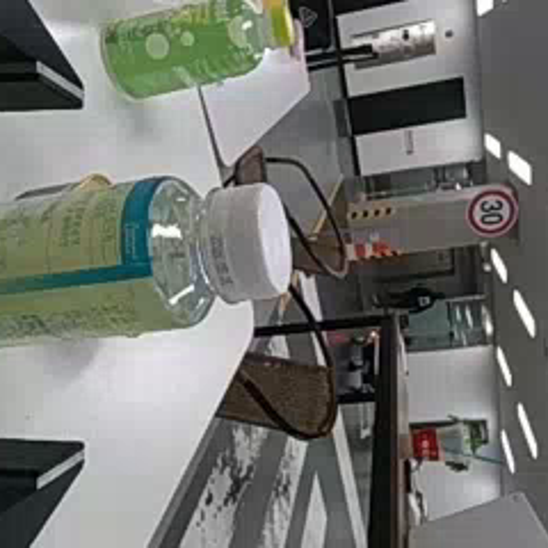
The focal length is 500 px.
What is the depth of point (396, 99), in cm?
841.1
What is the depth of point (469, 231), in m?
5.43
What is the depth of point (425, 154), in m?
8.63
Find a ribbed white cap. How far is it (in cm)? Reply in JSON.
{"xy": [245, 224], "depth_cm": 15.9}
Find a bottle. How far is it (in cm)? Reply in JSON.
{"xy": [108, 261], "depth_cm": 16.2}
